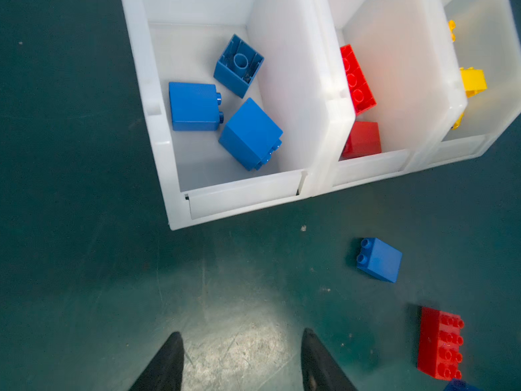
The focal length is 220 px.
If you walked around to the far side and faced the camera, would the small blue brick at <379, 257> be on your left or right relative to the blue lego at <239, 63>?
left
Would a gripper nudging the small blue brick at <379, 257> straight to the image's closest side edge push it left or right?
right
